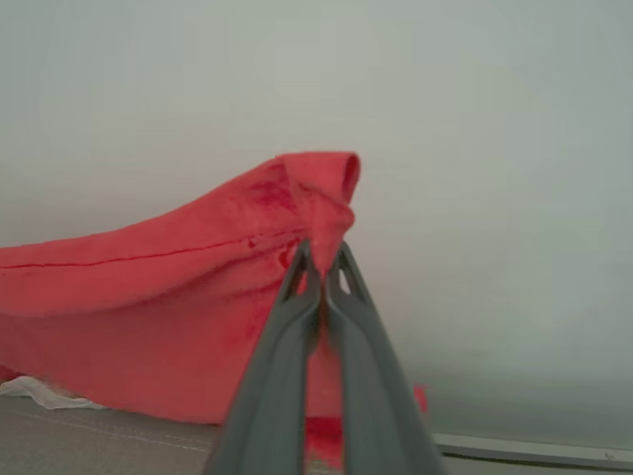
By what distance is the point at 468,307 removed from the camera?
315 mm

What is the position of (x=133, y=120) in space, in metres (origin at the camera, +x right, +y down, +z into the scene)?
(-0.173, -0.111, 0.332)

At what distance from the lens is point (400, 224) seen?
0.959 feet

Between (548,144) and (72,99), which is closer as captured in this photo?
(548,144)

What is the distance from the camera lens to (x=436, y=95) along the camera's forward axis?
27.5 centimetres

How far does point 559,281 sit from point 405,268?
122mm

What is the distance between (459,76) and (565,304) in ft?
0.69

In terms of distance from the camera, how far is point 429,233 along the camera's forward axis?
0.912 feet

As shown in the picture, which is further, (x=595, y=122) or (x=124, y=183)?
(x=124, y=183)

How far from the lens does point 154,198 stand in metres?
0.33

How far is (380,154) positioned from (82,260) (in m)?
0.22

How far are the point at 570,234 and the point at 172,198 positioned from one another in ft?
1.09

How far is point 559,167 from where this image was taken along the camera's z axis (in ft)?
0.88

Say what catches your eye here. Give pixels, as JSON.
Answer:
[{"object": "grey counter", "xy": [3, 442]}]

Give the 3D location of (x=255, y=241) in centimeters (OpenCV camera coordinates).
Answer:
(-2.7, 0.2, 15.5)

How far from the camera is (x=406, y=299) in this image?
319 millimetres

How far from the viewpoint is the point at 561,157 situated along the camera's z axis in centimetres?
26.5
